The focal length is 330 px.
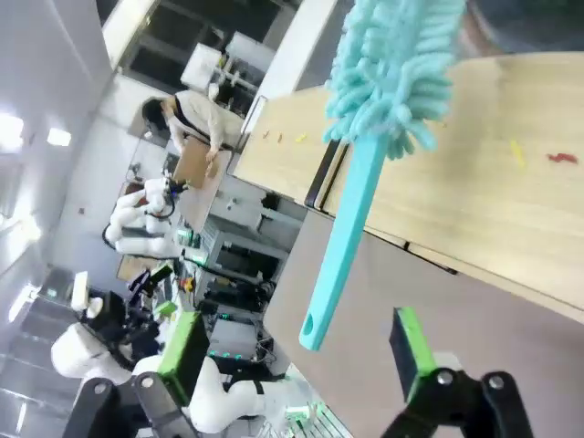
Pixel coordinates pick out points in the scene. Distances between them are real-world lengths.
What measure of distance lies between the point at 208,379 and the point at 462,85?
895 mm

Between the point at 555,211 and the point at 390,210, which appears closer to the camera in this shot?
the point at 555,211

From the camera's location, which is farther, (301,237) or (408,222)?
(301,237)

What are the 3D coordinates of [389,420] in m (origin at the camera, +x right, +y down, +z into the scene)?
(0.200, 0.399, 0.570)

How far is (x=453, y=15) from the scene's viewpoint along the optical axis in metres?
0.173

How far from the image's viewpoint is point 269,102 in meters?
0.724

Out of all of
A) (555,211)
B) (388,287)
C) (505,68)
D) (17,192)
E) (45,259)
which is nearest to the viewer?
(555,211)

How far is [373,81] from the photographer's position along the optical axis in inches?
7.48

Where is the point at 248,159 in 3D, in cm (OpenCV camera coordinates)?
(-9.4, -14.5, 71.2)

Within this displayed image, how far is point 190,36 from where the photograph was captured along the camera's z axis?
5331 mm

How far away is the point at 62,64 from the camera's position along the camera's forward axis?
2.498m

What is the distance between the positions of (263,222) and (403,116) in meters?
3.200

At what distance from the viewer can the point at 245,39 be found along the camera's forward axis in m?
4.363

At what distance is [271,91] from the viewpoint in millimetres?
1860

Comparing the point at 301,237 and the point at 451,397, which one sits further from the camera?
the point at 301,237

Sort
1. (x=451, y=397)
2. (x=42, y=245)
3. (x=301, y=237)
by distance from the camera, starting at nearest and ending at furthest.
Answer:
(x=451, y=397), (x=301, y=237), (x=42, y=245)

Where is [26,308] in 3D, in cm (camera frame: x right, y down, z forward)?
(-391.8, 124.4, 362.8)

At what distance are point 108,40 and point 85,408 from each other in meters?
6.142

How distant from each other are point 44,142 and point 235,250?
266.6 cm

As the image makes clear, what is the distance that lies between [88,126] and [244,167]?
18.956ft

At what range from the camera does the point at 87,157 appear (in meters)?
5.098

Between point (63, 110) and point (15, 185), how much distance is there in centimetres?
129.7

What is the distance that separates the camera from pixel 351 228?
0.203 m
